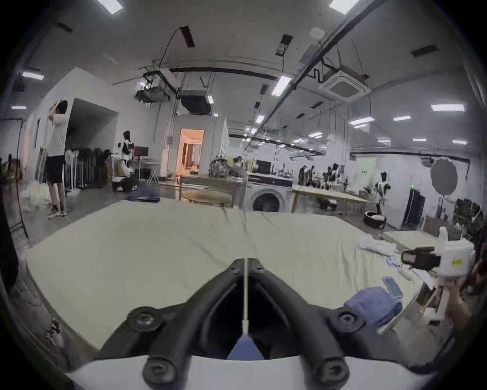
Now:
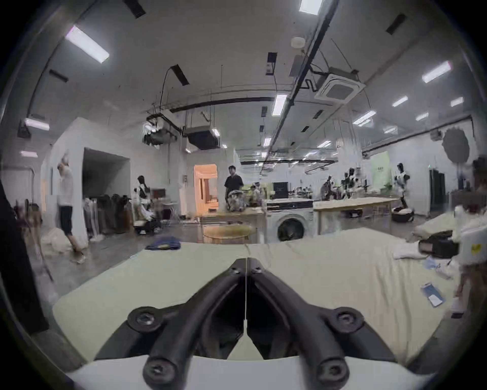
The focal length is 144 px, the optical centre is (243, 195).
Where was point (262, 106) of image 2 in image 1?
[263, 83]
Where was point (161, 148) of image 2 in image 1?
[152, 106]
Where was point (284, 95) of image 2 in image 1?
[289, 78]
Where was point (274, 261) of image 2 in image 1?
[248, 225]
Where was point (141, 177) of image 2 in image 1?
[126, 133]
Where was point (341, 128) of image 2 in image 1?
[337, 124]
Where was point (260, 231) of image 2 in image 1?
[237, 200]
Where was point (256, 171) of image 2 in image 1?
[242, 146]
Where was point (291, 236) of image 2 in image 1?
[265, 210]
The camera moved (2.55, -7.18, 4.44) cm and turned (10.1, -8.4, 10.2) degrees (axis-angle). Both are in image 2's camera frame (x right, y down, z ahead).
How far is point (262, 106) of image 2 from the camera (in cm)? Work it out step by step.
Same point in image 1: (263, 83)
Lens distortion: too large to triangulate
Depth by eye ~ 641.2 cm
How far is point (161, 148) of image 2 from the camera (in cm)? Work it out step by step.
Same point in image 1: (152, 106)
Lens distortion: too large to triangulate
Depth by eye ~ 595.8 cm
